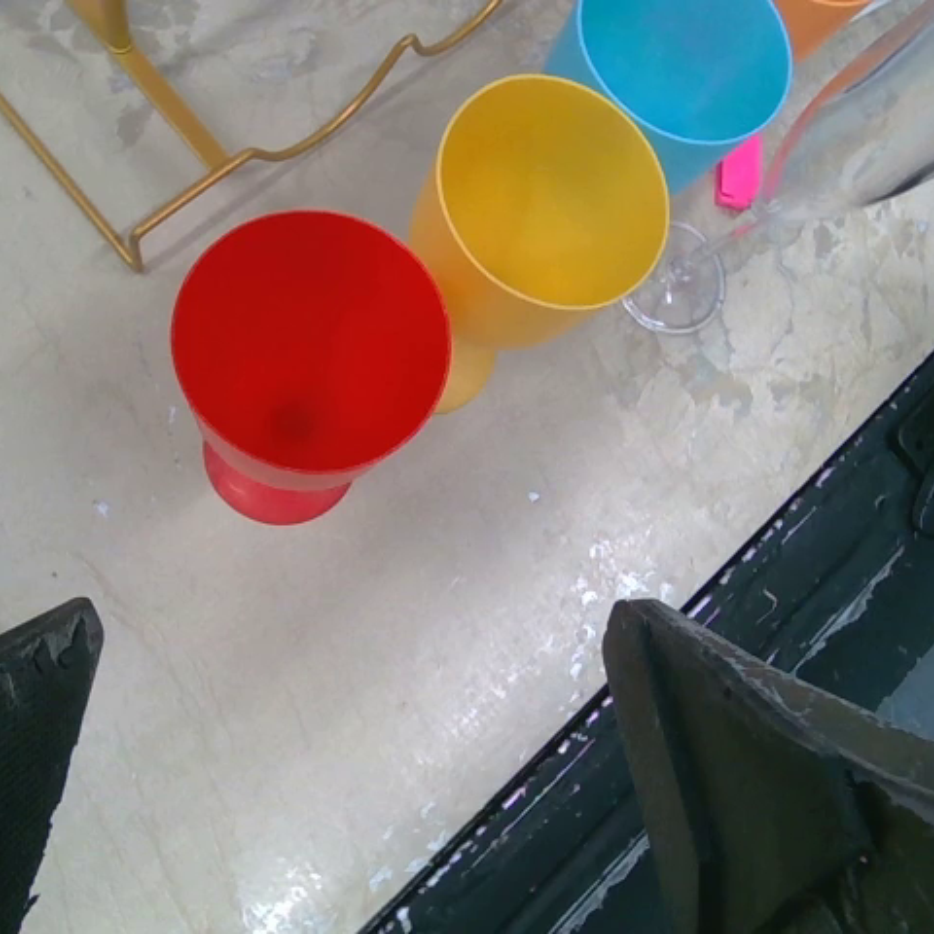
[request] In the wrist camera image, does the blue cup at 683,59 need to be moved right or left to be at the red cup at 312,339?
[reply] left
[request] In image coordinates, must the blue cup at 683,59 move up or down to reach the red cup at 312,339?
[reply] down
[request] fingertips short of the red cup at 312,339 after moving the gripper 10 cm forward? Yes or no?
[reply] yes
